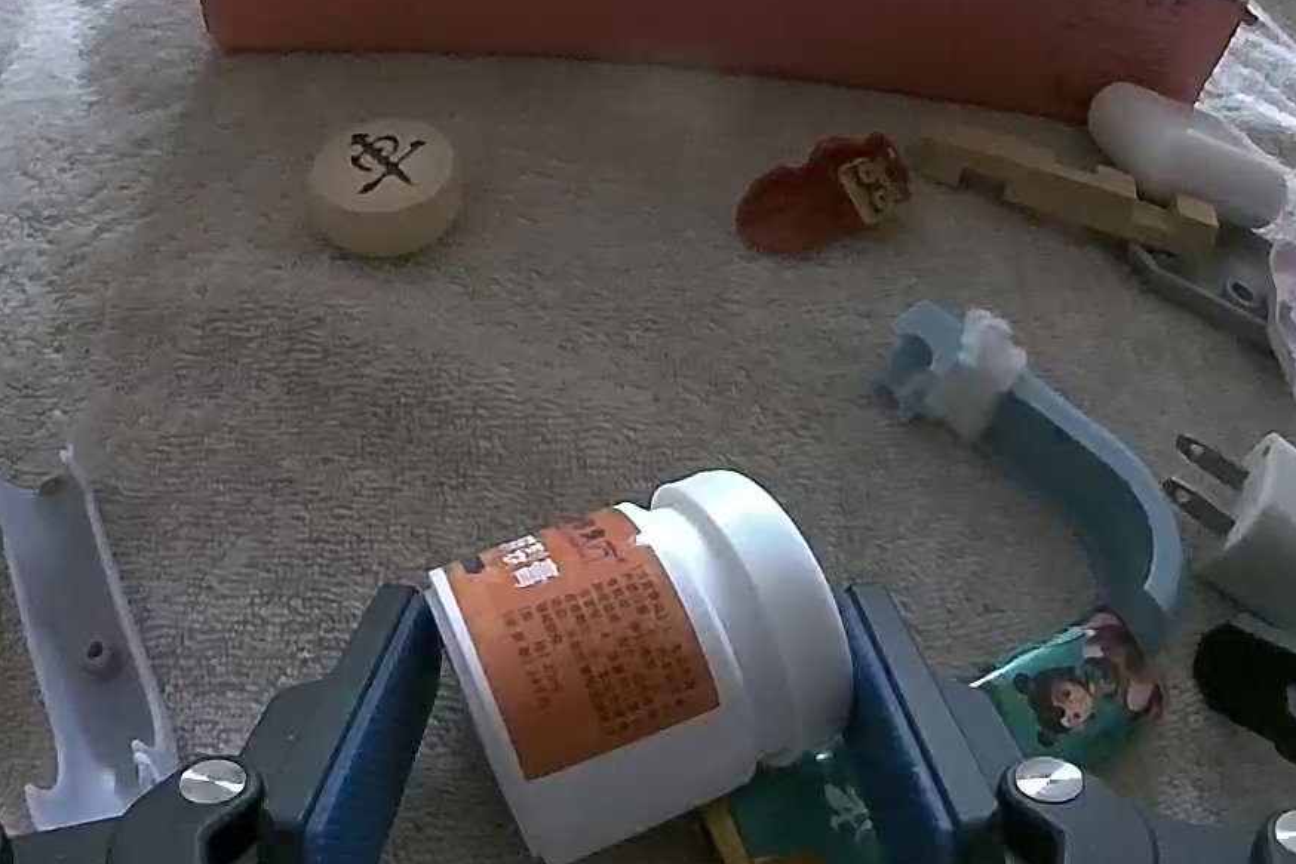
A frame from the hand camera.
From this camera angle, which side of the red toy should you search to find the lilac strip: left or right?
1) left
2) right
1
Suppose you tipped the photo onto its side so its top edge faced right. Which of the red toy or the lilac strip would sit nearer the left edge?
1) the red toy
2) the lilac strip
2
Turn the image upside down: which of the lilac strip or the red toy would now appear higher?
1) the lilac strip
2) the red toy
1
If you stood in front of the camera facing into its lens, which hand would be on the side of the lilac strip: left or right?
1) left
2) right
2
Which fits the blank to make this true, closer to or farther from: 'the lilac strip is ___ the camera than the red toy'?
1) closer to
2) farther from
1
